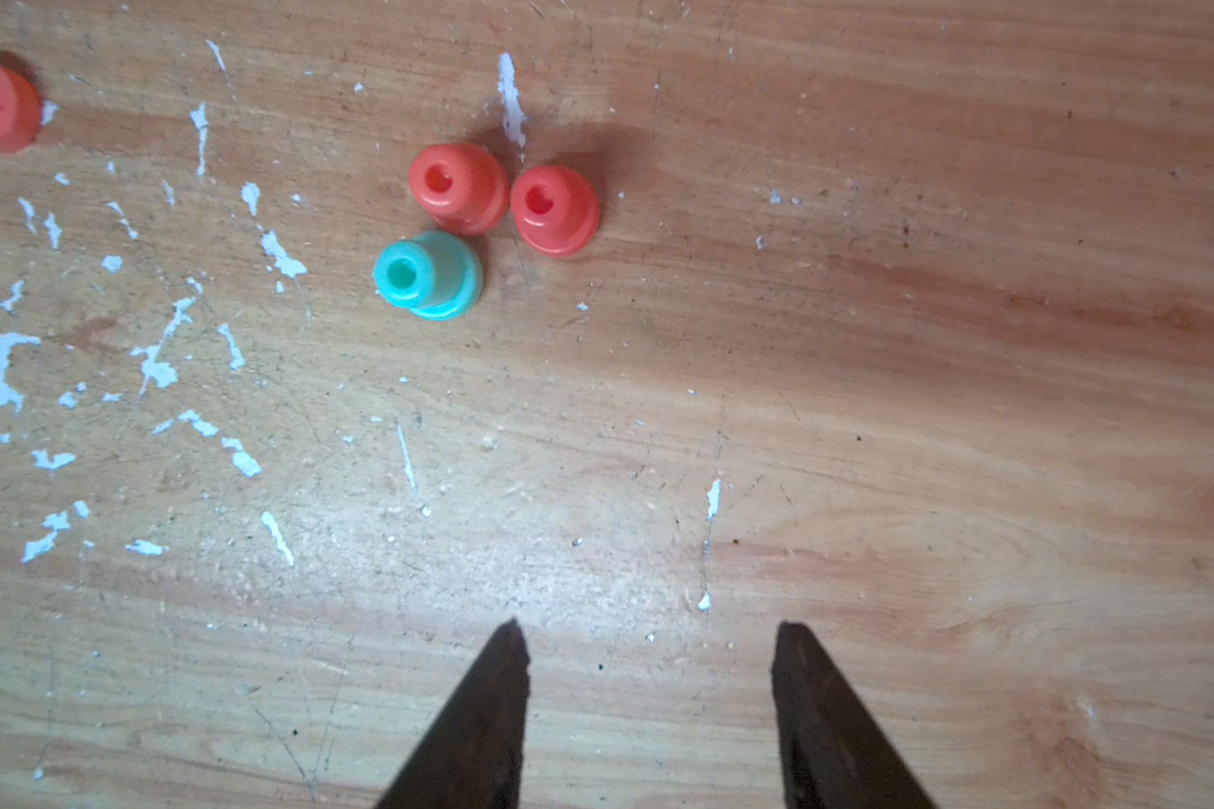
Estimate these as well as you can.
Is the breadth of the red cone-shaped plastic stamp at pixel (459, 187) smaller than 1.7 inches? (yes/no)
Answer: yes
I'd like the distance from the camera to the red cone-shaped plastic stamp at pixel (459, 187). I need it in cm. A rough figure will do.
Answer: 16 centimeters
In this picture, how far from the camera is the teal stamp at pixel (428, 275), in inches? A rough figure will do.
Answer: 6 inches
